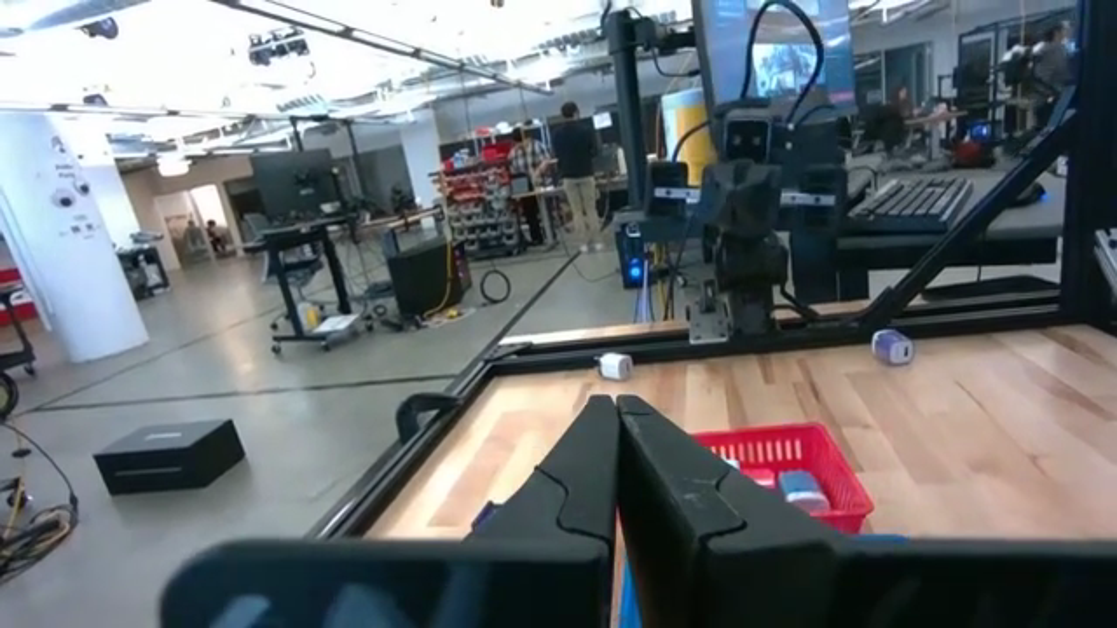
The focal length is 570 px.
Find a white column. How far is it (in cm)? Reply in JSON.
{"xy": [421, 131], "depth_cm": 518.7}
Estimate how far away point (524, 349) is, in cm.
85.5
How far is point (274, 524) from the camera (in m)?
2.089
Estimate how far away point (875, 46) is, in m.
4.382
